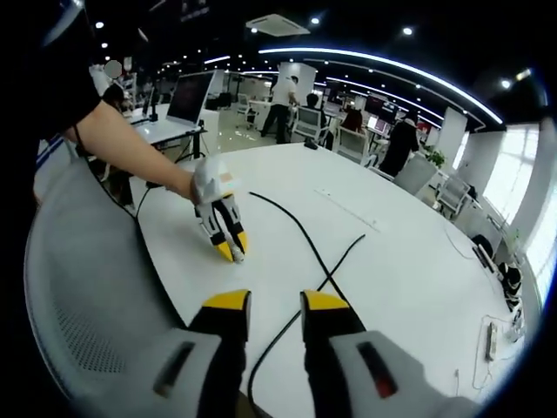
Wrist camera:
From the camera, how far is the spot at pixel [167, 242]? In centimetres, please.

35.9 centimetres.

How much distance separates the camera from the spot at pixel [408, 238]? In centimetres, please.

52.4 centimetres.

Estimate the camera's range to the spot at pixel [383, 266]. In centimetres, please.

40.9 centimetres.

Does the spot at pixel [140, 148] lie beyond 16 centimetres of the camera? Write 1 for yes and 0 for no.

1

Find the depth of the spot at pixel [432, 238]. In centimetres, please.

55.5 centimetres.

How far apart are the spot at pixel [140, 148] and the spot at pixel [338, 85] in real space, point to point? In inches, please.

147.6 inches.

